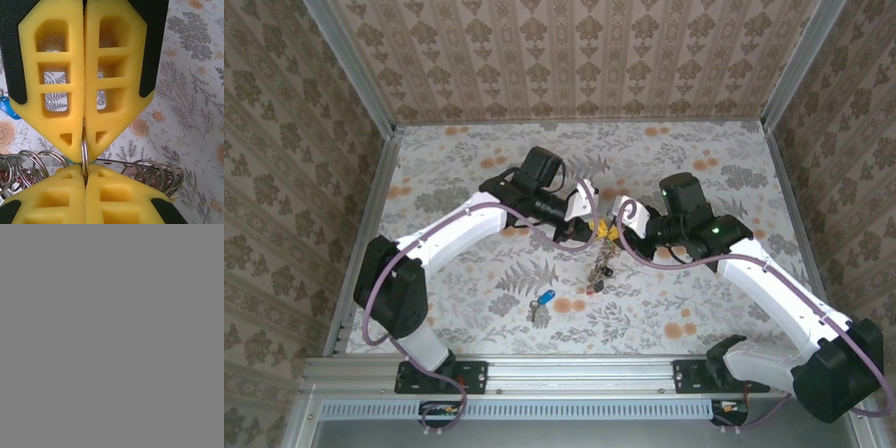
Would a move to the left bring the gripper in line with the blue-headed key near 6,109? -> Yes
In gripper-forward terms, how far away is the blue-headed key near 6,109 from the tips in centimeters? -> Approx. 20.4 centimeters
